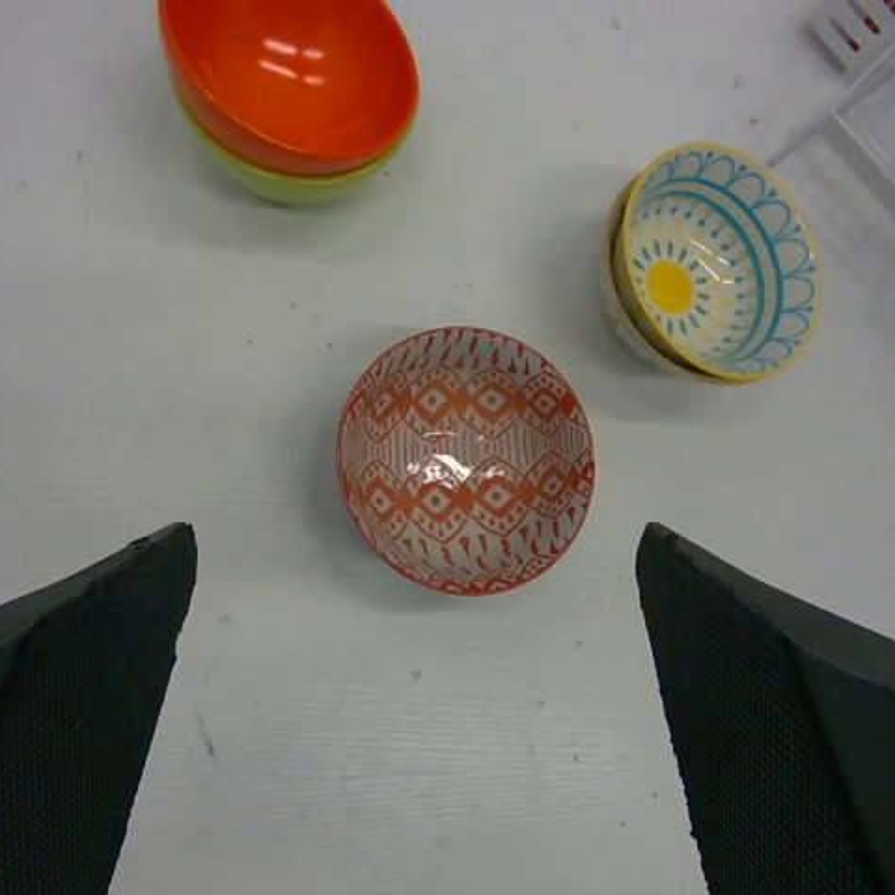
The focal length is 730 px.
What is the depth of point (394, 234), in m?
0.38
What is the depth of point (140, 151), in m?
0.35
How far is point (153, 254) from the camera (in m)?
0.35
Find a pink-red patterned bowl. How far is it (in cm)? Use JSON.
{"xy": [463, 437], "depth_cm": 36.0}
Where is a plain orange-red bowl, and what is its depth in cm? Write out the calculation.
Position in the image: (301, 84)
Edges: (176, 87), (418, 87)
Size in pixels = 418 - 176 = 242 px
True size: about 10.8 cm
Depth = focal length * true size / size in pixels = 730 * 10.8 / 242 = 32.6 cm
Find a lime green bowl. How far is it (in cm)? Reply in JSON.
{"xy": [276, 187], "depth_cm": 32.1}
